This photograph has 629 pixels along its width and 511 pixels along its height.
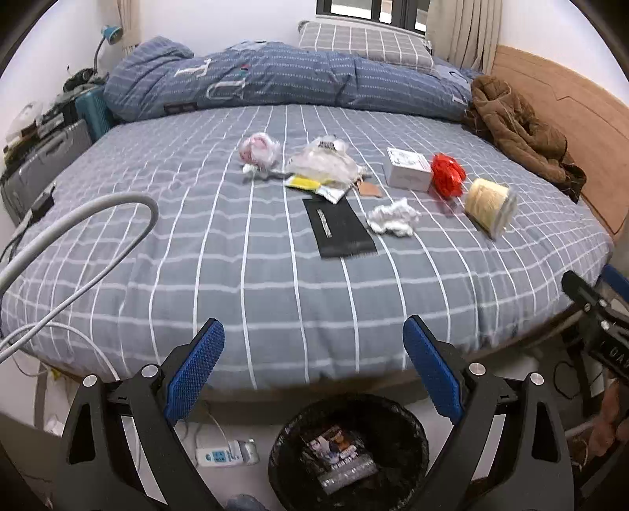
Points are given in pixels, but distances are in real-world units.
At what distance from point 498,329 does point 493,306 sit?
0.121 ft

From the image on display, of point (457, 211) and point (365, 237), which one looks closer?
point (365, 237)

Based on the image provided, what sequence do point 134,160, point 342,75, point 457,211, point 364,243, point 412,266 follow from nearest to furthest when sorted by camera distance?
point 412,266 → point 364,243 → point 457,211 → point 134,160 → point 342,75

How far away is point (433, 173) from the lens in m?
0.33

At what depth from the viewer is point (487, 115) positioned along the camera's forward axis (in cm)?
65.1

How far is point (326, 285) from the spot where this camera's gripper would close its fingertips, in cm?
8.9

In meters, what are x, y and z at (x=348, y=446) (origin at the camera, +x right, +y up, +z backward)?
(0.085, -0.446, -0.441)

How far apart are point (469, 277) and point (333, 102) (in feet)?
2.63

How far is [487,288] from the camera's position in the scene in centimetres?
23.2

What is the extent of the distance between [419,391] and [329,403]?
0.40 meters

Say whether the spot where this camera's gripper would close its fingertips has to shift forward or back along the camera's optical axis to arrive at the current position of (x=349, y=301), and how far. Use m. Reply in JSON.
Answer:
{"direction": "forward", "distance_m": 0.081}

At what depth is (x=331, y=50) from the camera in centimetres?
73.6

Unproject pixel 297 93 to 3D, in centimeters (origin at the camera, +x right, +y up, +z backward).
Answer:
(-5.4, 58.0, -71.1)

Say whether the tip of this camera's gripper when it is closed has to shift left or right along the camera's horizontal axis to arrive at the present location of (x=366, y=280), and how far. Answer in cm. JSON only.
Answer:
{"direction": "right", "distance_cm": 5.1}

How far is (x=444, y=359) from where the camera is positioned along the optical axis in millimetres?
75

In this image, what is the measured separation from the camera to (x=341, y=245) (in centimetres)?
25.1

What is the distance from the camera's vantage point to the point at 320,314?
8.06 inches

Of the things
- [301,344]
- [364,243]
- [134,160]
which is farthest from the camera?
[134,160]

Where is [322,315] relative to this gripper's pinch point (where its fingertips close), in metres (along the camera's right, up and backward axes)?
(0.009, -0.015, -0.074)

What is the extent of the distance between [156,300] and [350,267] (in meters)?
0.19

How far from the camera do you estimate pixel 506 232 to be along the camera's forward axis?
1.007 ft

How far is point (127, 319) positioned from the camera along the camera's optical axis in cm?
18.3

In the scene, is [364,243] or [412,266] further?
[364,243]

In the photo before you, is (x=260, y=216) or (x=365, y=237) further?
(x=260, y=216)

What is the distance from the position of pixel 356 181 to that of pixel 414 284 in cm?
19.3

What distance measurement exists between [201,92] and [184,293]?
0.85m

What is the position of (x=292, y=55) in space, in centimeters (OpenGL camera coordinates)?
(-7.0, 71.6, -63.0)
